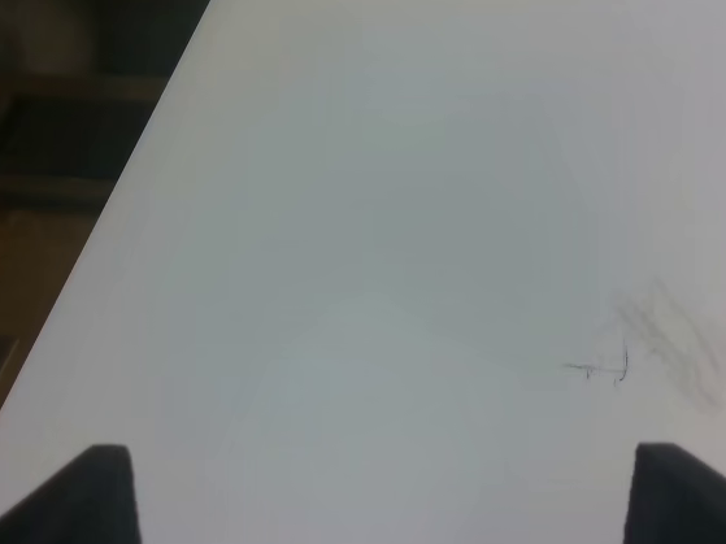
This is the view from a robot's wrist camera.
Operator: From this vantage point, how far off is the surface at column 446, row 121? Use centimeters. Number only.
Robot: 49.8
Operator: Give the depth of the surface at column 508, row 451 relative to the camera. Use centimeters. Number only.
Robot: 36.9
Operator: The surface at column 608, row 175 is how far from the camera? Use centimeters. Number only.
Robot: 46.1
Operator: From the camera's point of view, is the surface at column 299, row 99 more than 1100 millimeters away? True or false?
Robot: false
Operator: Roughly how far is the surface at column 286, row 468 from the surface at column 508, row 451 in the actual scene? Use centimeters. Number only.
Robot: 10.5
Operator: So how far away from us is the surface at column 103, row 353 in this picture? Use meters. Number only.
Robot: 0.419
